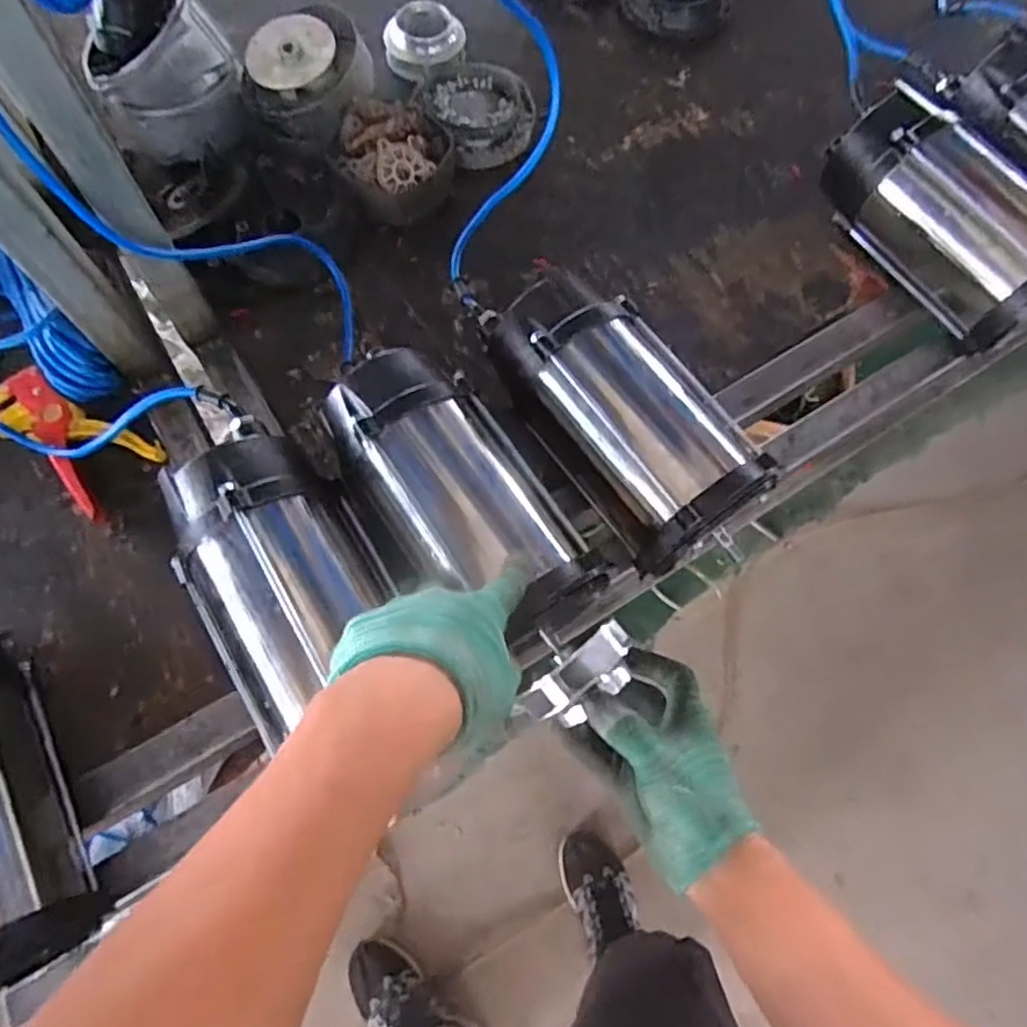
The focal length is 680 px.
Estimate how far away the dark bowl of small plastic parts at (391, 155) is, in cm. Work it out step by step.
Opposite edges: (397, 99), (397, 227)
Real span: about 13.5 cm
Span in the image = 227 - 99 = 128 px
Distance from the camera = focal length * real span / span in the image = 680 * 13.5 / 128 = 71.7 cm
